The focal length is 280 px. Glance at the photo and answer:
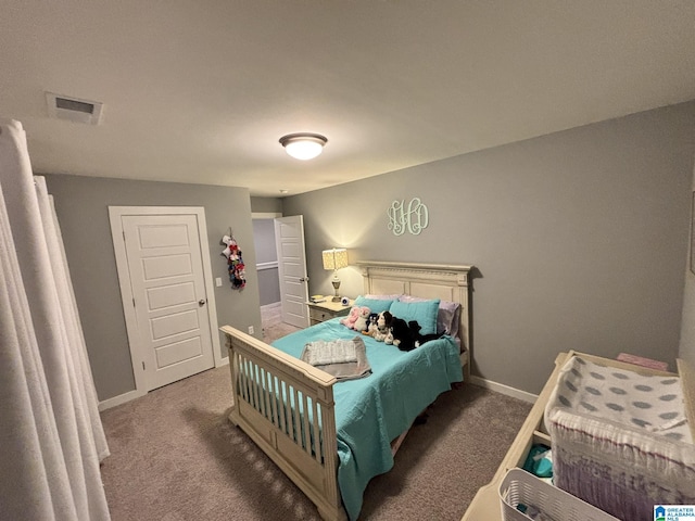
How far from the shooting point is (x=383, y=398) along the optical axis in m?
1.87

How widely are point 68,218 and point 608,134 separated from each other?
4547 millimetres

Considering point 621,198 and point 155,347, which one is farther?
point 155,347

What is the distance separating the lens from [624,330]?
2020 mm

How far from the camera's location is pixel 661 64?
4.12 feet

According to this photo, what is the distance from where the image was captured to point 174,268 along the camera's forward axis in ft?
10.8

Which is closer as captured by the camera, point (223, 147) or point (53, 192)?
point (223, 147)

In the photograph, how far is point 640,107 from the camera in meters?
1.76

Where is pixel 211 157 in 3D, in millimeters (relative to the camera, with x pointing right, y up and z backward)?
(-1141, 859, -2344)

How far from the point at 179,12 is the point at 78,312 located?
3077 millimetres

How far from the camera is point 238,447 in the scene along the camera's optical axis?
220 cm

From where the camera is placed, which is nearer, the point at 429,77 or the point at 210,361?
the point at 429,77

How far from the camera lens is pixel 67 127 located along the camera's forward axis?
159 cm

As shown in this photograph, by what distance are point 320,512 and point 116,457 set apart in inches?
69.3

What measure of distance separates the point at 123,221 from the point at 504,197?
12.4ft

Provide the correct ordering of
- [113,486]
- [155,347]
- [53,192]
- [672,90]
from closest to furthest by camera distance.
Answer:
[672,90], [113,486], [53,192], [155,347]

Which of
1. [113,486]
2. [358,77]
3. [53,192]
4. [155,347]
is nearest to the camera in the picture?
[358,77]

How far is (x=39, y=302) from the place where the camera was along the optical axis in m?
0.79

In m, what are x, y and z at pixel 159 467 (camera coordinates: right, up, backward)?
(-1.39, -1.53, -2.06)

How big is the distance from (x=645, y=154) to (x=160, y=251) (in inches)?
171

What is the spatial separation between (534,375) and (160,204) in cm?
418

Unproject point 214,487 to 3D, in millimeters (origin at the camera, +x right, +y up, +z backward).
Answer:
(-884, -1512, -1860)

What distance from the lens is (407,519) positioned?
5.24 feet
